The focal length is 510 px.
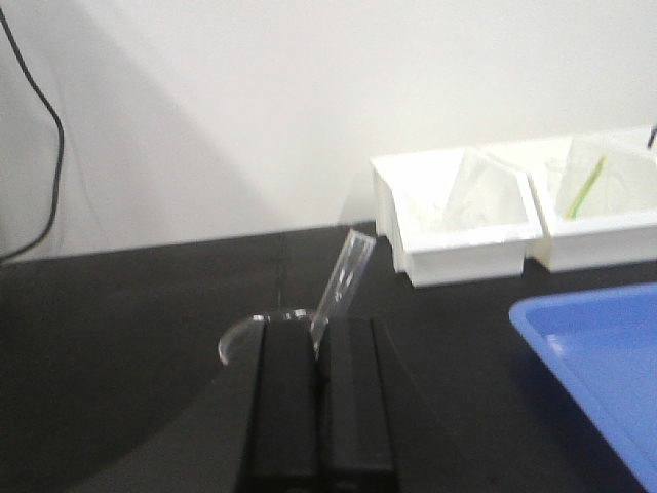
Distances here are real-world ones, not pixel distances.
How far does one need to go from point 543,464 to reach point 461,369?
0.368 feet

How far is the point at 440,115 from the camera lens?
31.62 inches

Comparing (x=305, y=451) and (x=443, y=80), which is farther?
(x=443, y=80)

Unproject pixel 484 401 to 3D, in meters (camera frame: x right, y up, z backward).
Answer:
(0.128, -0.137, -0.403)

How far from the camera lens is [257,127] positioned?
0.792 metres

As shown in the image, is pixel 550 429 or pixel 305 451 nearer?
pixel 305 451

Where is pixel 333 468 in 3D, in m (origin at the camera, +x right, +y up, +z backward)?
(0.002, -0.034, -0.071)

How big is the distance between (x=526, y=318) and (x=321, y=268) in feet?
0.932

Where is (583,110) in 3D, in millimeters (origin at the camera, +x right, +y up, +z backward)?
(418, 188, -815)

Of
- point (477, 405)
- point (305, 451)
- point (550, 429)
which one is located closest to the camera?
point (305, 451)

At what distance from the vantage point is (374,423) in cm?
7.9

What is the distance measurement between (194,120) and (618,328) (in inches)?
24.38

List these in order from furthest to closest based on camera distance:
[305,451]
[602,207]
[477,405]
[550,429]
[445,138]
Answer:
[445,138] > [602,207] > [477,405] > [550,429] > [305,451]

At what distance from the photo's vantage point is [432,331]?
505 millimetres

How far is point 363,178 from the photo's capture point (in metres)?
0.827

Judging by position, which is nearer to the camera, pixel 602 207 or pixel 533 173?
pixel 533 173

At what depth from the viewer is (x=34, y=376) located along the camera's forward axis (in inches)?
19.76

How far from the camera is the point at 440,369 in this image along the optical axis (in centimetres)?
44.7

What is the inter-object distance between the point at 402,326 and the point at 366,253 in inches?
8.51

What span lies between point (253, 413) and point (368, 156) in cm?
75.4

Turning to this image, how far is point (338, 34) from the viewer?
757mm

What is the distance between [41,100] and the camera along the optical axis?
74.9 cm

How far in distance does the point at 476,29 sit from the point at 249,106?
0.362m
